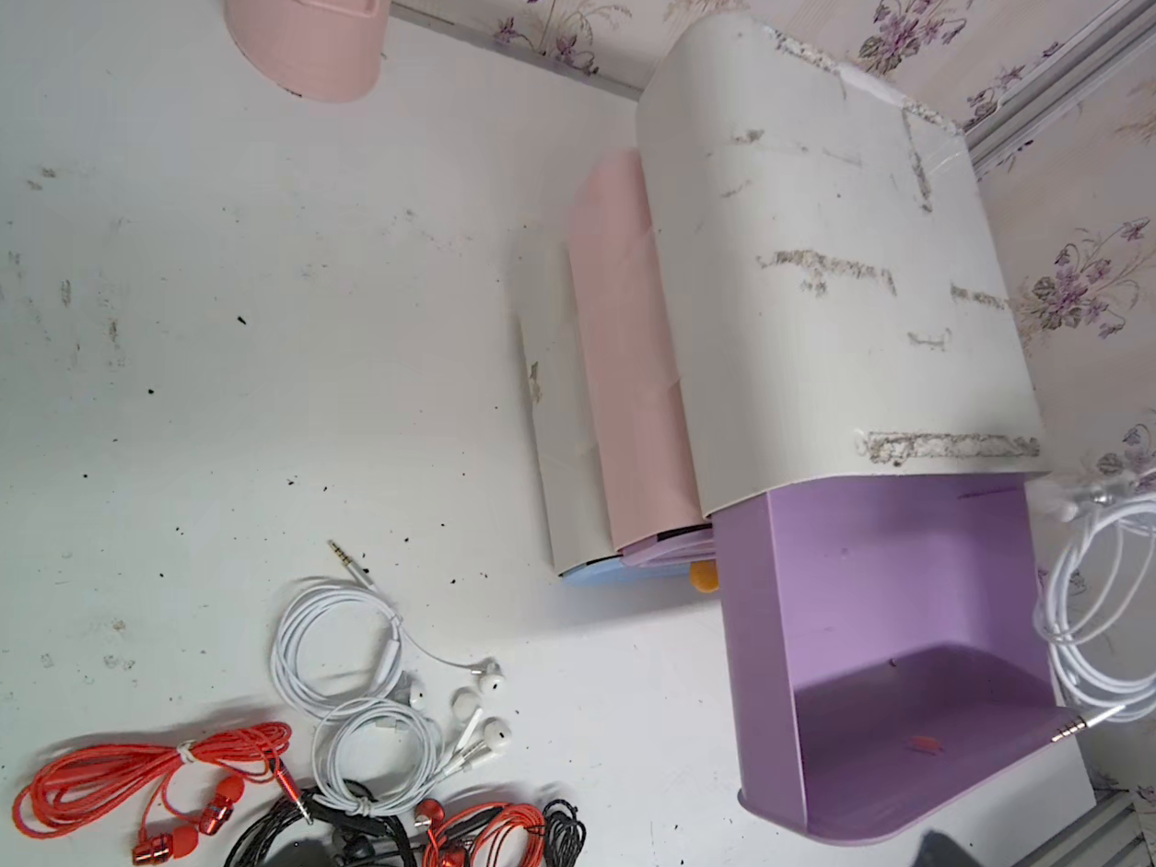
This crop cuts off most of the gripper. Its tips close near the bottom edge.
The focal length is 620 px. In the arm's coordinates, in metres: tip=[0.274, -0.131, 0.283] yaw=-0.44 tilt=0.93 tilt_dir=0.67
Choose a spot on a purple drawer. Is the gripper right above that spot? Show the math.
Purple drawer: pixel (896, 592)
Going straight down, the gripper lands at: (348, 782)
Error right in the picture ≈ 0.244 m
Error up in the picture ≈ 0.088 m
Picture right, in the arm's axes = (cos(yaw), sin(yaw)) = (cos(-0.44), sin(-0.44)) = (0.905, -0.426)
Picture up, in the arm's axes = (-sin(yaw), cos(yaw)) = (0.426, 0.905)
Move = error right · picture right + error up · picture up = 0.244 · (0.905, -0.426) + 0.088 · (0.426, 0.905) = (0.258, -0.024) m
New position = tip + move = (0.274, -0.131) + (0.258, -0.024) = (0.532, -0.155) m
Length of the move = √(0.258² + (-0.024)²) = 0.259 m
Lined up (within 0.02 m)? 0.259 ≥ 0.02, so no
